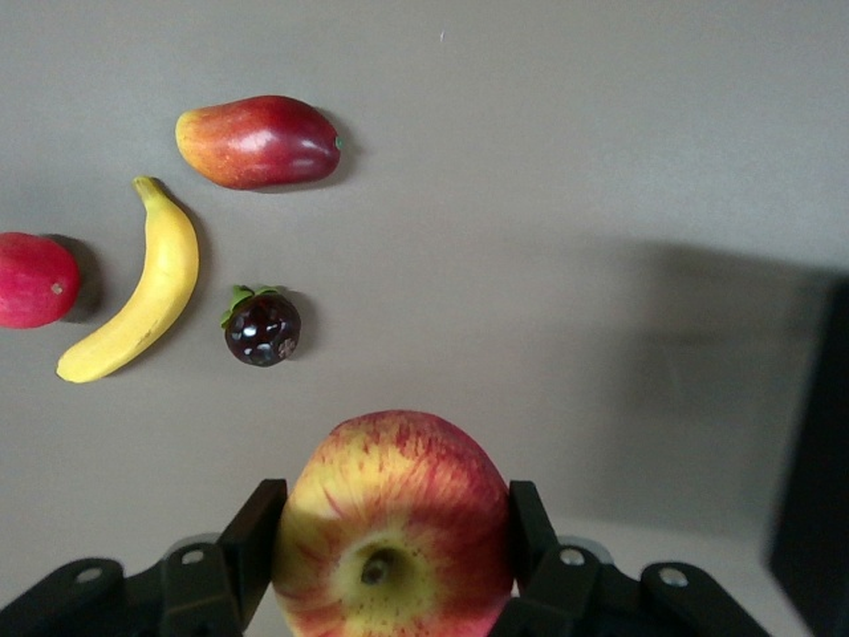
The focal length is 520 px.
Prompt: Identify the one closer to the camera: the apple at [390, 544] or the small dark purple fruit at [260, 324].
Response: apple

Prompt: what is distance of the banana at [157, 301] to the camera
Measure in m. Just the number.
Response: 0.411

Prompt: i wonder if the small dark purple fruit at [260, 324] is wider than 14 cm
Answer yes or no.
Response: No.

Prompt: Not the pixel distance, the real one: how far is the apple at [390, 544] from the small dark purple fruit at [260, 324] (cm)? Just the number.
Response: 30.9

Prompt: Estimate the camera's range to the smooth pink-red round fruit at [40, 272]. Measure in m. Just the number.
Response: 0.392

